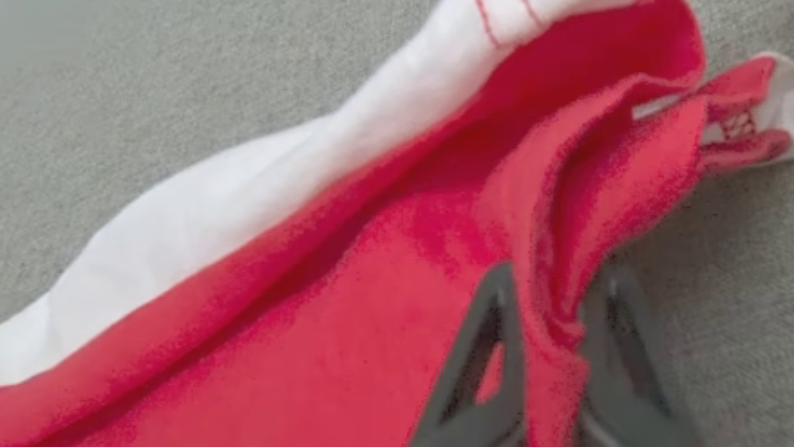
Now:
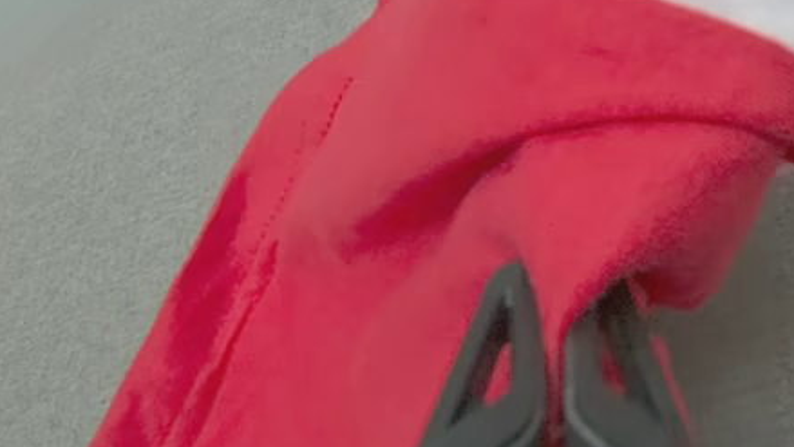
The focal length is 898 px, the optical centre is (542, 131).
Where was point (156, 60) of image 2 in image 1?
[68, 161]
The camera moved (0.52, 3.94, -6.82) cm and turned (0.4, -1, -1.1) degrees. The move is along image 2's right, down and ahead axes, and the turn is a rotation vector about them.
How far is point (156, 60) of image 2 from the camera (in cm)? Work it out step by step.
Match in image 1: (68, 161)
Lens distortion: small
Without the rotation = (68, 161) rotated by (-0.4, 1, 1.1) degrees = (87, 158)
Disparity in y = 158 − 60 = 98 px
Pixels from centre = 158 − 131 = 27 px
Depth = (focal length × move down − pixels from centre × move ahead) ÷ disparity = (898 × 3.94 − 27 × (-6.82)) ÷ 98 = (3538.12 − (-184.14)) ÷ 98 = 3722.26 ÷ 98 = 38.0 cm
